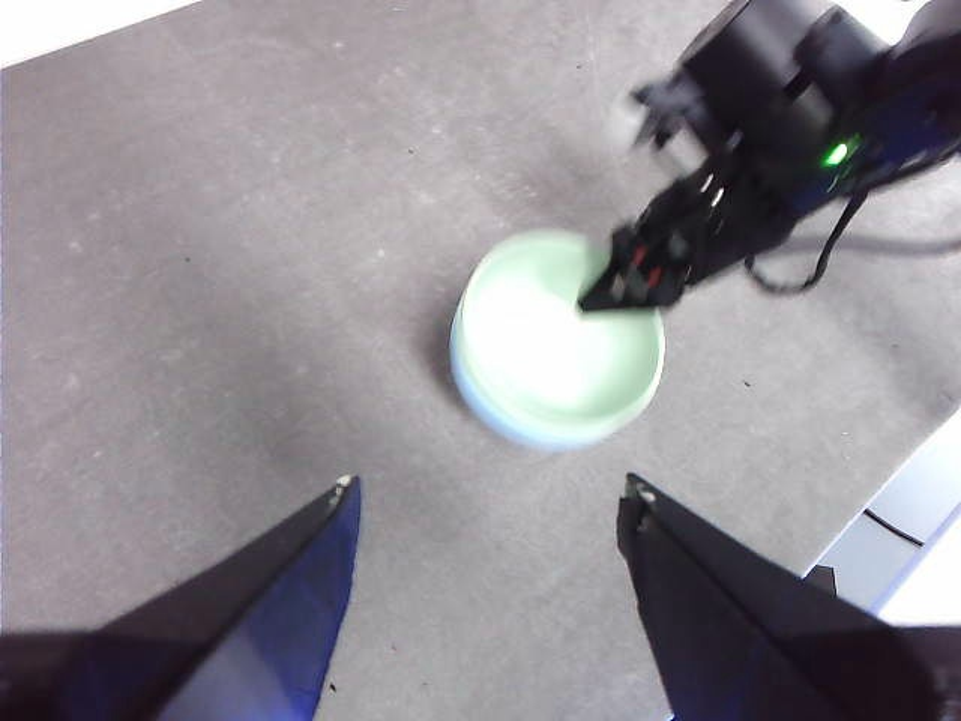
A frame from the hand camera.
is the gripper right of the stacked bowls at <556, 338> No.
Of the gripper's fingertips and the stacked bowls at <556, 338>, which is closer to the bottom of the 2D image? The gripper's fingertips.
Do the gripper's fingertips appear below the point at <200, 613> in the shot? No.
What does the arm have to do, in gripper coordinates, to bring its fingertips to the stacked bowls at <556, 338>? Right: 46 mm / down: 84 mm / forward: 348 mm.
